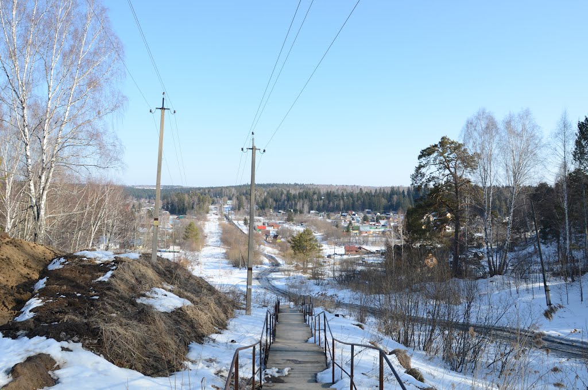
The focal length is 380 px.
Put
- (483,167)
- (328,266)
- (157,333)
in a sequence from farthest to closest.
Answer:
(328,266), (483,167), (157,333)

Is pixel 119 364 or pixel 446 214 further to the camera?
pixel 446 214

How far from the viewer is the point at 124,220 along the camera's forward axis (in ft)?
159

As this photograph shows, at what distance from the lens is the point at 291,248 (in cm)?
6141

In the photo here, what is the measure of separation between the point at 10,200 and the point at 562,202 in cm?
3797

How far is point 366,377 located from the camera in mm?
7812

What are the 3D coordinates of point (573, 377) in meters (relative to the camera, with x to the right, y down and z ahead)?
(8.46, 5.52, 11.44)

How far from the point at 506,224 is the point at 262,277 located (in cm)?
3279

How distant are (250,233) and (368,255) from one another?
199ft

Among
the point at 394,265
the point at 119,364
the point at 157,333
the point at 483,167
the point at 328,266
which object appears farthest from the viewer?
the point at 328,266

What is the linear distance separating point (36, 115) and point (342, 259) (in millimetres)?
50812

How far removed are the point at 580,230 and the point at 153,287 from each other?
38.7 meters

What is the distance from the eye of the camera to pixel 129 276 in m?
10.4

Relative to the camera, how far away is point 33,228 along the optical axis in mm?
14852

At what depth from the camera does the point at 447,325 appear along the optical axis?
13.1 m

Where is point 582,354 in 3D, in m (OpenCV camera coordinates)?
(10.09, 5.57, 13.20)

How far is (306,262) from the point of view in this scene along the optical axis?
5934 centimetres

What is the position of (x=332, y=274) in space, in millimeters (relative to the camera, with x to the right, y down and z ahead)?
(5669, 11722, 56062)

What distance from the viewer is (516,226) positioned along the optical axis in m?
39.9

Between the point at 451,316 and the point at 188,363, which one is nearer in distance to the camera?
the point at 188,363

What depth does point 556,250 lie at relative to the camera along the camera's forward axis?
38438 mm

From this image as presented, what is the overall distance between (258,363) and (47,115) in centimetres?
1093

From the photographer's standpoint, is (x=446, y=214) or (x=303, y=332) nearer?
(x=303, y=332)
